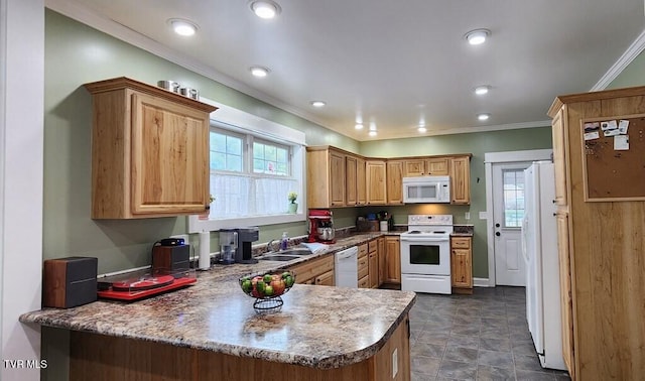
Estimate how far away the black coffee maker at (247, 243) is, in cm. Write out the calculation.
Endpoints: (248, 227), (247, 263)
Physical size ~ 32.0 cm
Size in pixels = sqrt((248 - 247)**2 + (263 - 227)**2) = 36 px
Focal length ~ 380 px
Distance = focal length * physical size / size in pixels = 380 * 32.0 / 36 = 337.8 cm
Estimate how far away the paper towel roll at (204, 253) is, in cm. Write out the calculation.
Endpoints: (204, 231), (204, 270)
Physical size ~ 31.0 cm
Size in pixels = 270 - 231 = 39 px
Distance = focal length * physical size / size in pixels = 380 * 31.0 / 39 = 302.1 cm
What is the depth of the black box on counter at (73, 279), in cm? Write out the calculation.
Endpoints: (42, 282), (97, 282)
Physical size ~ 27.9 cm
Size in pixels = 97 - 42 = 55 px
Distance = focal length * physical size / size in pixels = 380 * 27.9 / 55 = 192.8 cm
